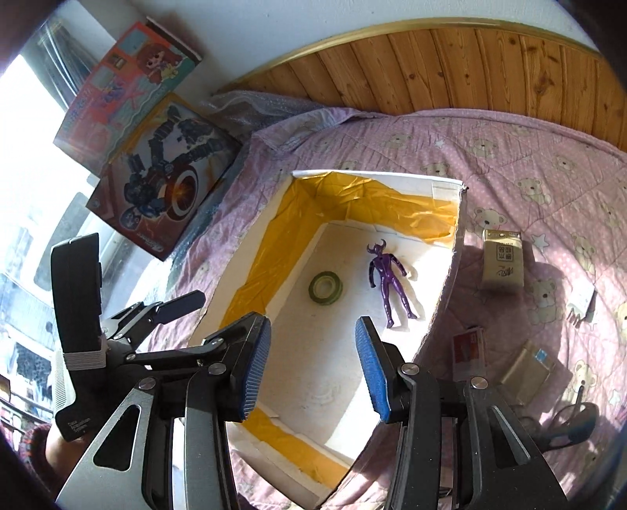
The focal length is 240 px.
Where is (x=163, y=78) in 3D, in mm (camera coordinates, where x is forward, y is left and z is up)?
(478, 452, 556)

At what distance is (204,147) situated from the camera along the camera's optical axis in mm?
636

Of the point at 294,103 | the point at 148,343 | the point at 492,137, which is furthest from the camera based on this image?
the point at 294,103

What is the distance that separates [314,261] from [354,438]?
264 millimetres

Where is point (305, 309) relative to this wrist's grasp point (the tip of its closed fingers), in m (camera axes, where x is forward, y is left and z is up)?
(0.215, 0.008, -0.035)

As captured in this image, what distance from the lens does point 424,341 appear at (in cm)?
14.0

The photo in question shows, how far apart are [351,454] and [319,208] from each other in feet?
1.135

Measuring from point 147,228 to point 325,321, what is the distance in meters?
0.596

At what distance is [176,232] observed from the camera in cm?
64.2

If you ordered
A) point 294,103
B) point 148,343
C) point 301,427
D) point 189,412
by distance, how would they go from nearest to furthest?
point 189,412, point 301,427, point 148,343, point 294,103

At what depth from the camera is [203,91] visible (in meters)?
0.624

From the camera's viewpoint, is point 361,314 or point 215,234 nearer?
point 361,314

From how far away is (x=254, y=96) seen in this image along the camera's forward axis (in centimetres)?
56.7

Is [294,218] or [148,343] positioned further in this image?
[148,343]

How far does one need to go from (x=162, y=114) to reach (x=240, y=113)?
9.89 inches

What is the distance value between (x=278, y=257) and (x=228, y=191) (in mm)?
365

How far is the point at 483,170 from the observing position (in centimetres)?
30.8

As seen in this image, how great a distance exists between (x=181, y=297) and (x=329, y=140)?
0.492 m

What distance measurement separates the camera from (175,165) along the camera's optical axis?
0.601m

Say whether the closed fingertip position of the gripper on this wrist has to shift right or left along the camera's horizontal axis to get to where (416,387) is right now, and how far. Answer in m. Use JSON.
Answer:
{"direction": "right", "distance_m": 0.034}

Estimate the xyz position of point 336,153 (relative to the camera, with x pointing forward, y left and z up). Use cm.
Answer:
(49.8, -5.8, 23.6)

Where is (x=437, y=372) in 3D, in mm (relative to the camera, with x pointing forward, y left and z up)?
(219, -139, -124)

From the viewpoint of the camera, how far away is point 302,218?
35.8cm

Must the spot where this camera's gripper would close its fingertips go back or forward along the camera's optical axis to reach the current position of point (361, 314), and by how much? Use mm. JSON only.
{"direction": "forward", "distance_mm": 171}

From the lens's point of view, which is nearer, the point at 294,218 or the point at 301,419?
the point at 301,419

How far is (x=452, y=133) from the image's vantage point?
0.375 m

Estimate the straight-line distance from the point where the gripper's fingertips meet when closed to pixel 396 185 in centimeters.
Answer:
18.4
